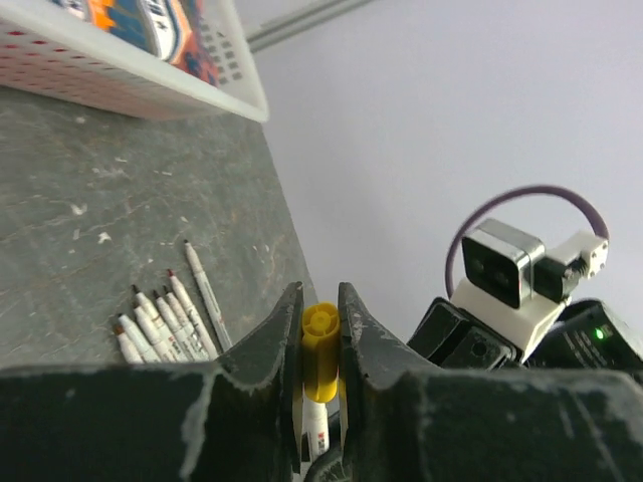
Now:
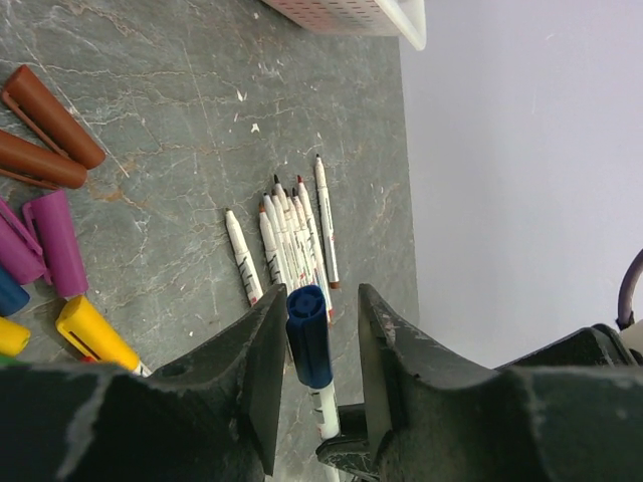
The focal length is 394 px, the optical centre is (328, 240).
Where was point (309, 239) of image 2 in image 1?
[194, 333]
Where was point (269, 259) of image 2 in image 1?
hidden
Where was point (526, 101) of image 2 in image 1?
[380, 136]
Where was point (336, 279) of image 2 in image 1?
hidden
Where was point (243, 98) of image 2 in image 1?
[83, 211]
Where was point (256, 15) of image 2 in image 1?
[82, 119]
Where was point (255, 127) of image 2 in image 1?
[104, 236]
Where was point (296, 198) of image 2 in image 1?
[170, 295]
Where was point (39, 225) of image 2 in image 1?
out of view
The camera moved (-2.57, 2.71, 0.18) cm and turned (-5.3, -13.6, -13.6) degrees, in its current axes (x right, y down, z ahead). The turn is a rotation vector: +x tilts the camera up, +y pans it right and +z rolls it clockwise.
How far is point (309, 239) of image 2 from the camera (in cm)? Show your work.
Same point in image 1: (194, 333)
Lens distortion: small
Without the rotation = (194, 333) rotated by (5.3, 13.6, 13.6) degrees = (280, 270)
Shift in y = 270 − 239 = 31 px
Pixels from centre = 270 − 240 = 30 px
Depth = (focal length × move down − pixels from centre × move ahead) / shift = (394 × 2.71 − 30 × 0.18) / 31 = (1067.74 − 5.4) / 31 = 1062.34 / 31 = 34.3 cm
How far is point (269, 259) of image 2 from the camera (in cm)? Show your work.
Same point in image 1: hidden, so can't triangulate
Depth ≈ 28.9 cm
